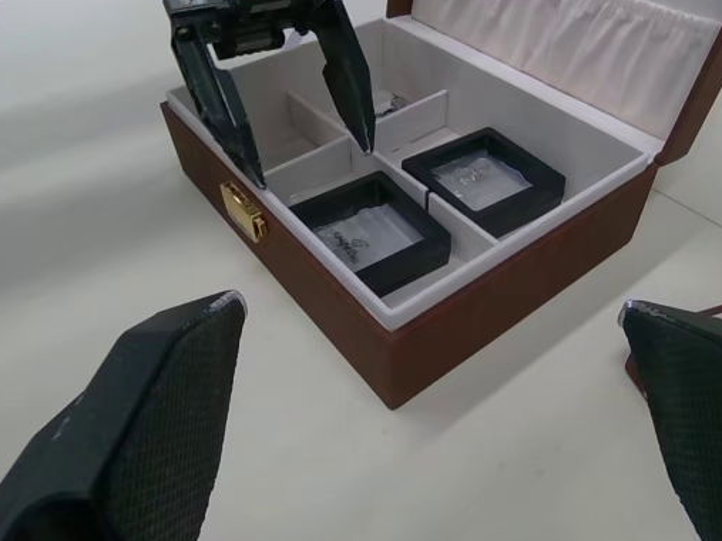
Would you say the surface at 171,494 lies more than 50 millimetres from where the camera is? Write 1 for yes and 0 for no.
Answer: 1
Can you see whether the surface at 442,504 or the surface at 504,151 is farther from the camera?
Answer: the surface at 504,151
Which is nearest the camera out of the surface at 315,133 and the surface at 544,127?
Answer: the surface at 544,127
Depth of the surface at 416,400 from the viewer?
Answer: about 248 millimetres
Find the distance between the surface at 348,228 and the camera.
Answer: about 310 millimetres
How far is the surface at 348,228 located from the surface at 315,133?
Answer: about 92 millimetres
